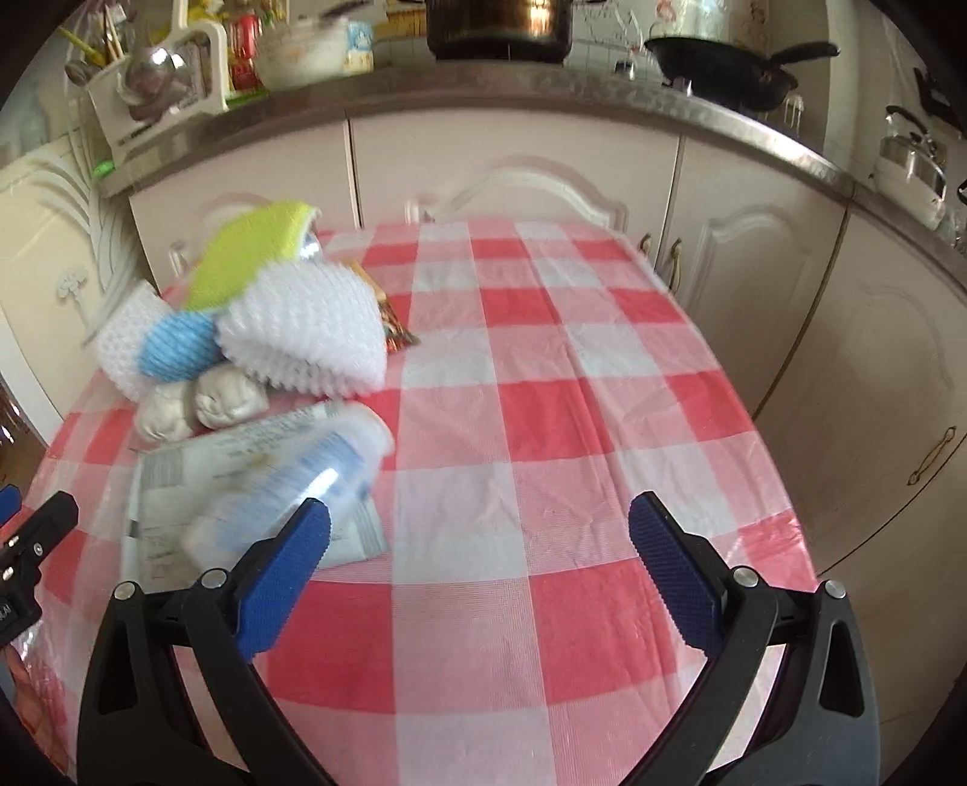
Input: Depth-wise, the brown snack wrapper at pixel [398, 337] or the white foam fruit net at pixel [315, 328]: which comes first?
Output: The white foam fruit net.
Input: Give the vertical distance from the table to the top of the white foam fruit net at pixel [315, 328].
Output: 0.077 m.
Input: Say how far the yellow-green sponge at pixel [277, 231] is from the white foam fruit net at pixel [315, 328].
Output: 0.135 m.
